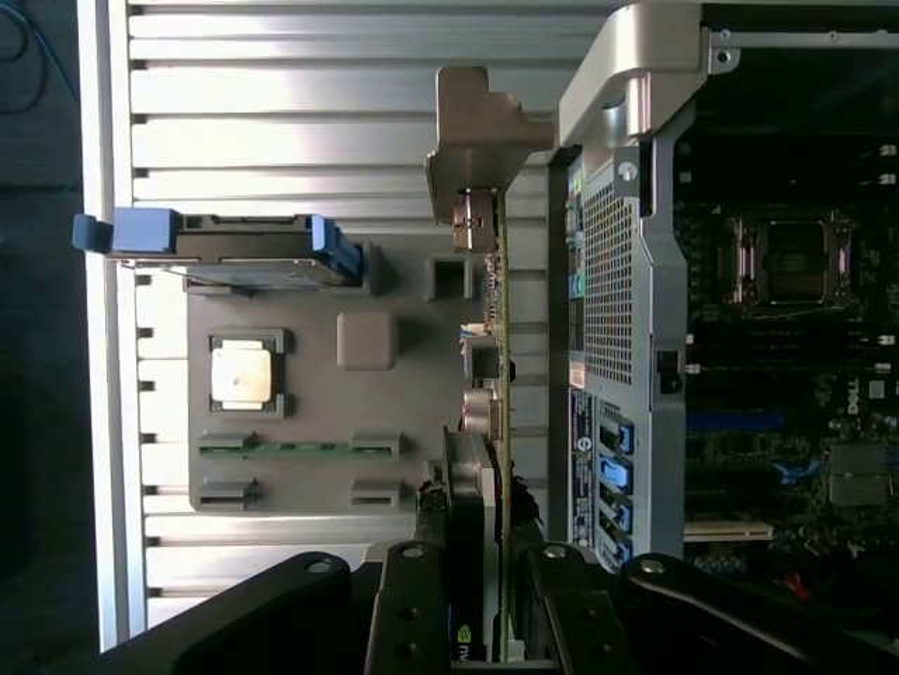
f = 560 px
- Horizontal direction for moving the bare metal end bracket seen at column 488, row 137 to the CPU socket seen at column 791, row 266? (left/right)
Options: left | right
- right
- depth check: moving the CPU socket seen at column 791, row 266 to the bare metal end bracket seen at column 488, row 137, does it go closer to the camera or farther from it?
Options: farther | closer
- closer
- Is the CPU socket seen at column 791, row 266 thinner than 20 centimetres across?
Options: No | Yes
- Yes
